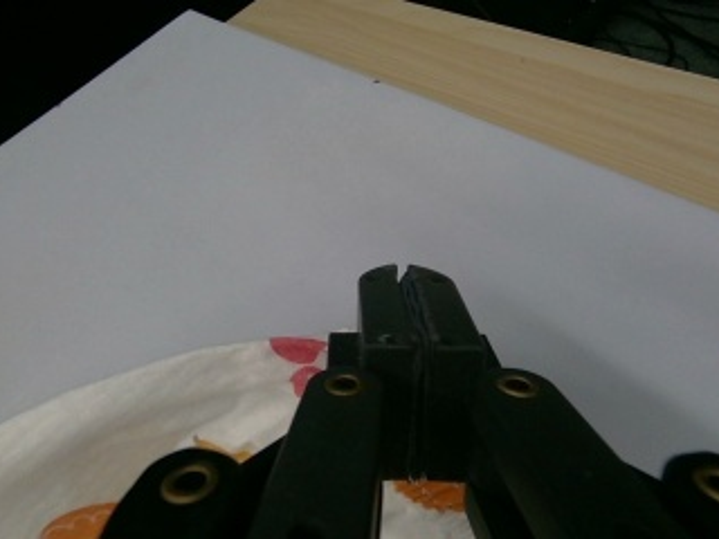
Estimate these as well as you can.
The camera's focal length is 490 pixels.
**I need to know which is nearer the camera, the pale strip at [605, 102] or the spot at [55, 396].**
the spot at [55, 396]

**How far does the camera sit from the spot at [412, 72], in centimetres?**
30.8 cm

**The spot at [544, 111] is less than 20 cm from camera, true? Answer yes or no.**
no

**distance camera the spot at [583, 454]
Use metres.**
0.058 m

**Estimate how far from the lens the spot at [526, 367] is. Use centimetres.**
16.4 cm

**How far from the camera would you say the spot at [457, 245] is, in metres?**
0.198 m

